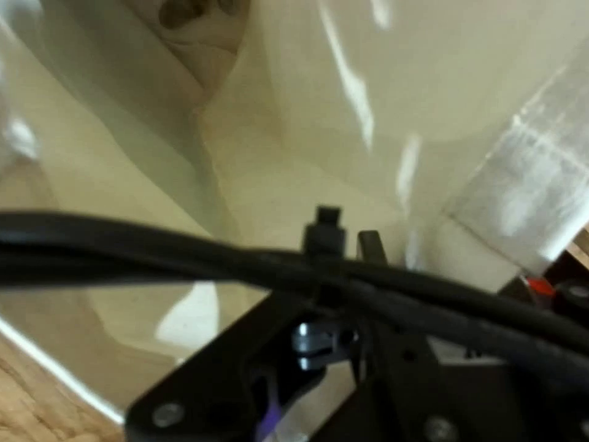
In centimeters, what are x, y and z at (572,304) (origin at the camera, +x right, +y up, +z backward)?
(7.4, -2.2, -11.5)

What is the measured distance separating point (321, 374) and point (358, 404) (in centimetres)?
3.9

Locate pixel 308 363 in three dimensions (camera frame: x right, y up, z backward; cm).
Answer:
(0.4, -3.8, -11.9)

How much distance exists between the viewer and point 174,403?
85mm

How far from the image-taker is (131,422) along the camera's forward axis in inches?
3.19

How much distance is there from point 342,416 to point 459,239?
96 mm

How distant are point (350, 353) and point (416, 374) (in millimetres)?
40

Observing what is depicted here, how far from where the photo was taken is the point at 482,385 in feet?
0.289

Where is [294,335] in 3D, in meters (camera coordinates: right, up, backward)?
(0.000, -0.028, -0.111)

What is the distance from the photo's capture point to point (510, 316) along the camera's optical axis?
89mm

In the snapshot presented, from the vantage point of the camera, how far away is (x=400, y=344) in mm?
92

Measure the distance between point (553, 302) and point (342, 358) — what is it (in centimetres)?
6.0

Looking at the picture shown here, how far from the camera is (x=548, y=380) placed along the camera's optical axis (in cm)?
7.9

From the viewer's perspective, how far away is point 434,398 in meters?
0.074

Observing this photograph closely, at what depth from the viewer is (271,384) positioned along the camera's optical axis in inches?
4.12

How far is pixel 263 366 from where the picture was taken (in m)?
0.098
